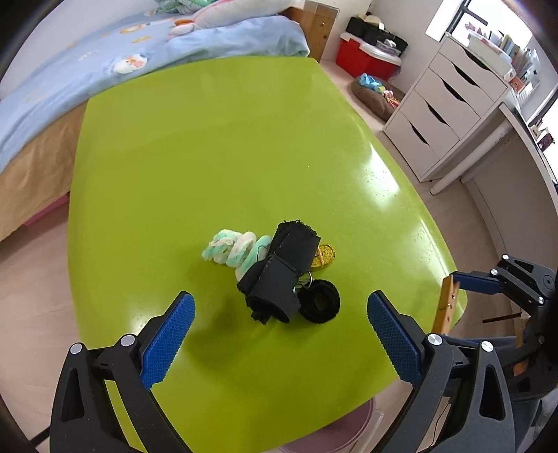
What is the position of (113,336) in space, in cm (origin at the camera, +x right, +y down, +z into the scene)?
(-14.6, 8.8, 12.8)

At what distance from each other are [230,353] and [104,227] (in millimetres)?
172

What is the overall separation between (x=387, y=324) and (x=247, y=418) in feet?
0.460

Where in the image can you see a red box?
[366, 59]

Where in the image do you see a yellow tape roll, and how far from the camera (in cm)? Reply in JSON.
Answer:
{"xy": [324, 257], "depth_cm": 18.2}

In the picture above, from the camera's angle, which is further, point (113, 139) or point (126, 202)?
point (113, 139)

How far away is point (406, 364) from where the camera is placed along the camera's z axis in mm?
63

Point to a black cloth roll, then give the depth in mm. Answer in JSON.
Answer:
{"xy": [282, 272], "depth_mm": 135}

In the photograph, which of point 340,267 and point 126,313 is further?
point 340,267

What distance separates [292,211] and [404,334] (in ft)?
0.512

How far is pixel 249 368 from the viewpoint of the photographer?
0.146 m

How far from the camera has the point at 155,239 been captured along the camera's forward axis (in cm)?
17.0

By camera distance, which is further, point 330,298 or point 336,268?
point 336,268

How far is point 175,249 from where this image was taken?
6.72 inches

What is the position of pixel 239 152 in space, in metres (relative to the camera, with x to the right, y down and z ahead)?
(-0.048, -0.093, 0.224)

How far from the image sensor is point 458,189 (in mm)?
959

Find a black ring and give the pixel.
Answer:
[320, 301]

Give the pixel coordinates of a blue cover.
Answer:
[104, 59]

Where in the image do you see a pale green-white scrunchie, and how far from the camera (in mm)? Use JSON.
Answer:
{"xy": [233, 249], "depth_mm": 150}

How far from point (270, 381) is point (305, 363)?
33 mm

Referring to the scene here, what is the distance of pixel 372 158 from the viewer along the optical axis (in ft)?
0.886

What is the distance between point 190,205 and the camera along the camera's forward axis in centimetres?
18.9

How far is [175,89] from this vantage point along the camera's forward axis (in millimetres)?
255
